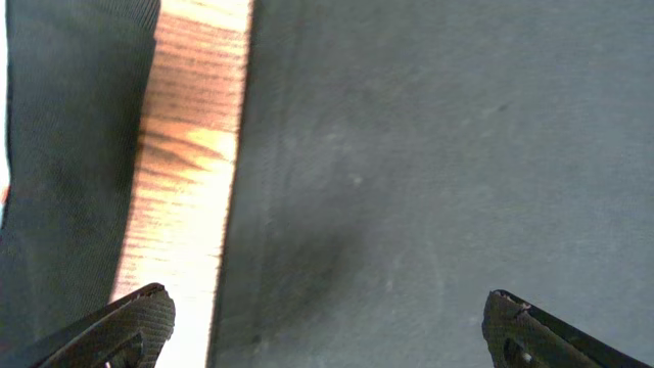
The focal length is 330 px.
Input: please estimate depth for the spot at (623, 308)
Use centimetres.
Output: 21.8 centimetres or so.
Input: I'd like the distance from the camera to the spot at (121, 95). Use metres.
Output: Approximately 0.127 metres.
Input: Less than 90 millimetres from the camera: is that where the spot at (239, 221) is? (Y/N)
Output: N
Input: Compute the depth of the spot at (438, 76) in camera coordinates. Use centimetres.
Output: I'd say 15.7 centimetres.
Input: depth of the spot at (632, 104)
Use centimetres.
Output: Approximately 18.6 centimetres.
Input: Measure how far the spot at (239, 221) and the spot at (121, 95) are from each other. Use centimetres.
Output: roughly 6.8 centimetres
